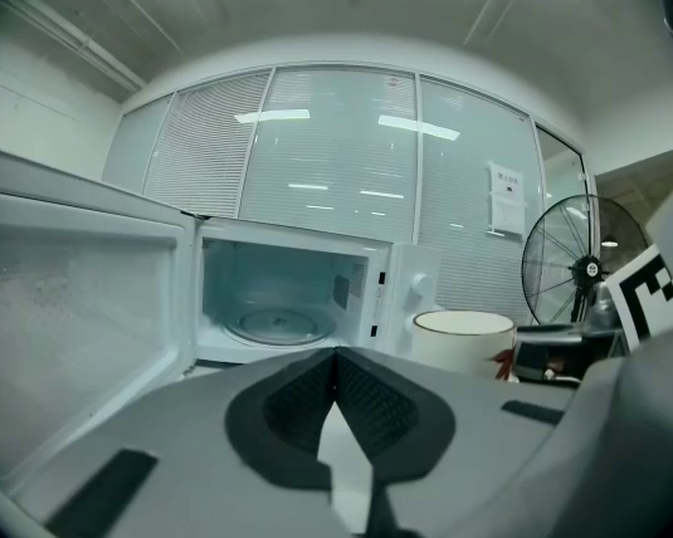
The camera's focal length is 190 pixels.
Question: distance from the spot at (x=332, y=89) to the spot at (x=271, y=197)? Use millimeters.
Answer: 887 mm

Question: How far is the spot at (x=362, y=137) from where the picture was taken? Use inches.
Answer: 39.5 in

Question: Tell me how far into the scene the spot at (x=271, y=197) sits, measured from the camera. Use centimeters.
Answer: 106.0 cm

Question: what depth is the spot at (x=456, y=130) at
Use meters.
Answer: 0.969 m

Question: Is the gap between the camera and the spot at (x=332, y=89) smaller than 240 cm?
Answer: yep

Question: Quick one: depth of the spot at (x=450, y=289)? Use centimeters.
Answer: 105.1 cm

